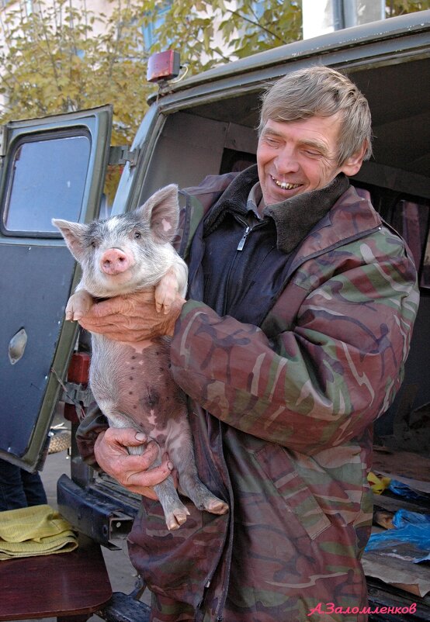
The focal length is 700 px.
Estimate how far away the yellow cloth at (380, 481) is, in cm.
426.2
